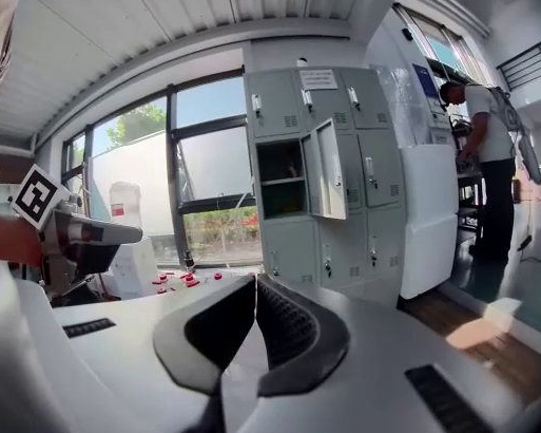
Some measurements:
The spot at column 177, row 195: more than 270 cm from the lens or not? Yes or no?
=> No.
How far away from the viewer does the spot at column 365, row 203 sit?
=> 83.4 cm.
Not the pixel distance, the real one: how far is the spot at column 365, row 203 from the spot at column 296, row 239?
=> 43.6 cm.
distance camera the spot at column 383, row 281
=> 89.9 cm.
